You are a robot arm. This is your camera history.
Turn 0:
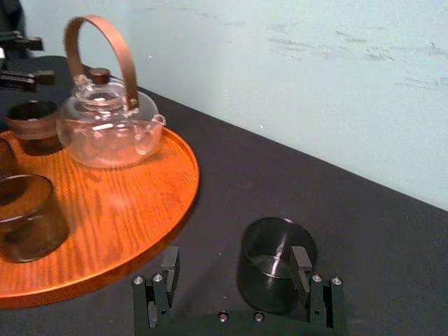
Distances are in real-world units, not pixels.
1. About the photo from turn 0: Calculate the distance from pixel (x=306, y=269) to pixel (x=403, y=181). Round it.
13 in
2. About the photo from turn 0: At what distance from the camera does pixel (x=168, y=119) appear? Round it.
21 in
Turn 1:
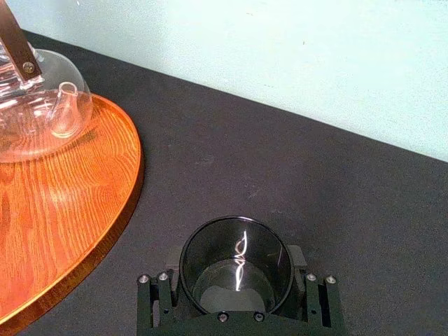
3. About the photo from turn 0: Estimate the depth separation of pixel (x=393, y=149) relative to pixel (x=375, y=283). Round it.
4 in
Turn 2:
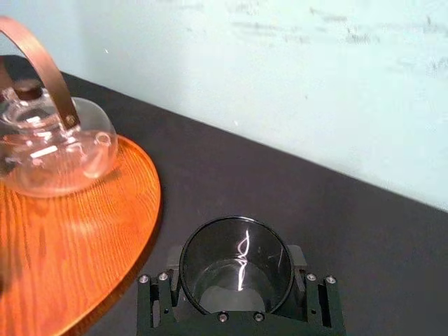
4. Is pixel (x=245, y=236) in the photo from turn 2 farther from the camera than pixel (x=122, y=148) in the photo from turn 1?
no
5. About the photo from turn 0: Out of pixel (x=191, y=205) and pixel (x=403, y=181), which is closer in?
pixel (x=191, y=205)
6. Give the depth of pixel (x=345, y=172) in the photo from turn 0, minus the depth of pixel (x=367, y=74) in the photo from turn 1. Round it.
5 in
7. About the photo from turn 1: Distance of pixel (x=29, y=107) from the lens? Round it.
10 in
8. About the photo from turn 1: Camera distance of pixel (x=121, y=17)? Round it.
17 in
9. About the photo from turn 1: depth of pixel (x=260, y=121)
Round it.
14 in
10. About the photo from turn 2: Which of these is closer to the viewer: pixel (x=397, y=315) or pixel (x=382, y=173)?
pixel (x=397, y=315)
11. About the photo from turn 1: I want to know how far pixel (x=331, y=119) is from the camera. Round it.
14 in
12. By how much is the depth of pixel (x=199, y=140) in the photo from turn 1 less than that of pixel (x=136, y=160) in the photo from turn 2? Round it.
2 in
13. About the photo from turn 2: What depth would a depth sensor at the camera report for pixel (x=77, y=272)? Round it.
10 in
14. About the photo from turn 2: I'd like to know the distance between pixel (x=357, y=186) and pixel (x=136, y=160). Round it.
12 in
